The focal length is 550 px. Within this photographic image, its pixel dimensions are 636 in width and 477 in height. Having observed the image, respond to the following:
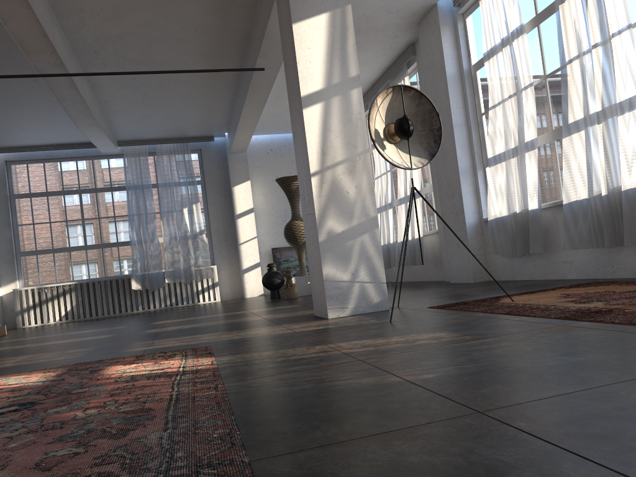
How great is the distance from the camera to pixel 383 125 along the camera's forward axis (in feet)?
15.6

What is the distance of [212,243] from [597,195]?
32.3 ft

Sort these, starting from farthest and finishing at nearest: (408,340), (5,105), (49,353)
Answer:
(5,105), (49,353), (408,340)

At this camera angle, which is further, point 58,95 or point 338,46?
point 58,95

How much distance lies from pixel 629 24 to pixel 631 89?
1.93 ft

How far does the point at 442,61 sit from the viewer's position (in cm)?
777

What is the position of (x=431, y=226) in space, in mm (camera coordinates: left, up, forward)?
(-1604, 431, 9813)

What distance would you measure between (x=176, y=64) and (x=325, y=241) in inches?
212

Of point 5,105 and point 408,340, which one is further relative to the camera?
point 5,105

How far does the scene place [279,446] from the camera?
143 centimetres

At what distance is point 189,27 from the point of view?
755 cm

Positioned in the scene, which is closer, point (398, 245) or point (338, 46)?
point (338, 46)

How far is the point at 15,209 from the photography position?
40.3ft

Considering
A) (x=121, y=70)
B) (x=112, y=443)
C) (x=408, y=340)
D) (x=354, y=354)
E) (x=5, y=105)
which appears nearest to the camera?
(x=112, y=443)

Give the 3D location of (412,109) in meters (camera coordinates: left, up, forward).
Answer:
(-0.62, 1.23, 4.81)

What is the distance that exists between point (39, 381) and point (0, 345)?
4.76 meters

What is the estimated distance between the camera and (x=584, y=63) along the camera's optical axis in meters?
5.44

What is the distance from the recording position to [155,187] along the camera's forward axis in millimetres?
13105

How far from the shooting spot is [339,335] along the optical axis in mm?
3623

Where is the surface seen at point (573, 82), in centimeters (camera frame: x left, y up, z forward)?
(-237, 171, 561)

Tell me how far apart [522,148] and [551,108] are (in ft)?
1.87

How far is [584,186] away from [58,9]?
6.38 metres

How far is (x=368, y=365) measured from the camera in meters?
2.41
